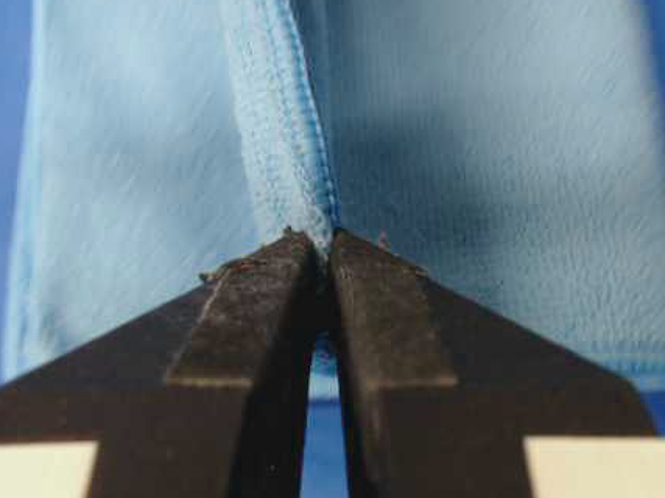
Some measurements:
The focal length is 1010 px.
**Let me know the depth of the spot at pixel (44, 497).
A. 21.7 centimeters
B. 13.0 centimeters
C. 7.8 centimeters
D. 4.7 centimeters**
C.

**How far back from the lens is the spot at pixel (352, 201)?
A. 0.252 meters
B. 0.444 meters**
A.

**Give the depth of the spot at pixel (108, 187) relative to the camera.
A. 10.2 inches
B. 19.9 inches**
A.

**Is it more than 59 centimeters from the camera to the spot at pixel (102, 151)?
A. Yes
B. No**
B.

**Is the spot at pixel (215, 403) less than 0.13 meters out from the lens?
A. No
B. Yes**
B.

